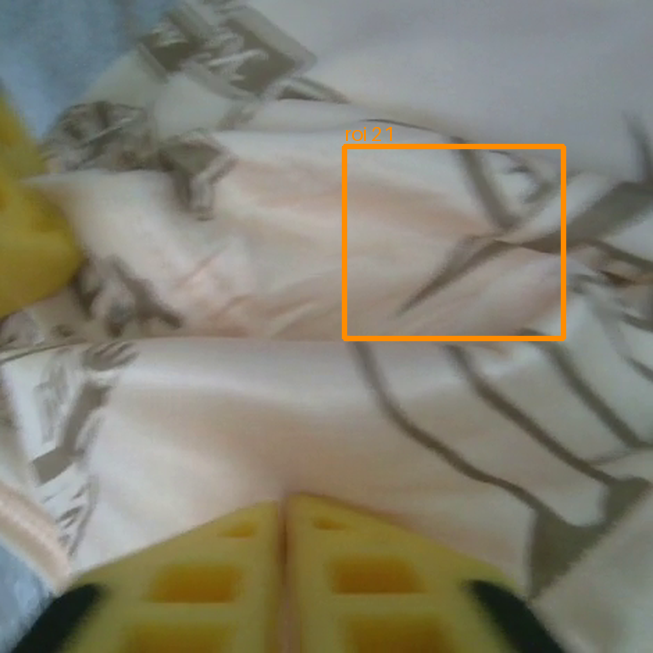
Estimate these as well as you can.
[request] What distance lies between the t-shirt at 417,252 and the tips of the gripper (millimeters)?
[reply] Distance from the fingertips to the t-shirt at 417,252: 52 mm.
